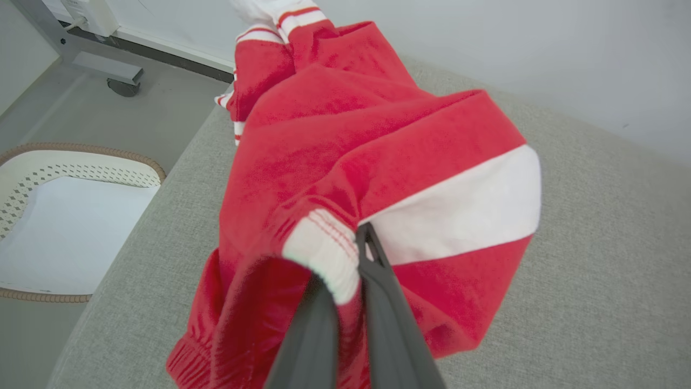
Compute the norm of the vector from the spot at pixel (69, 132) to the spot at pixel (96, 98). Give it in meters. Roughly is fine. The distance of the spot at pixel (69, 132) from the spot at pixel (96, 98) is about 0.11 meters.
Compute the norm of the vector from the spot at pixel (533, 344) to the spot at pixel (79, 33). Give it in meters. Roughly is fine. The distance of the spot at pixel (533, 344) from the spot at pixel (79, 33) is about 1.05 meters.
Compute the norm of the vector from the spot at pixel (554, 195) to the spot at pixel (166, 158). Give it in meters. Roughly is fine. The distance of the spot at pixel (554, 195) from the spot at pixel (166, 158) is about 0.68 meters.
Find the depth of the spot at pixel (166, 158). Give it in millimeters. The range from the camera to the spot at pixel (166, 158) is 582 millimeters.
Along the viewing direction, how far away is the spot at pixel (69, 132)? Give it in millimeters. In this image, the depth of the spot at pixel (69, 132) is roughly 582 millimeters.
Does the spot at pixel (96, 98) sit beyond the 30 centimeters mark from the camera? yes
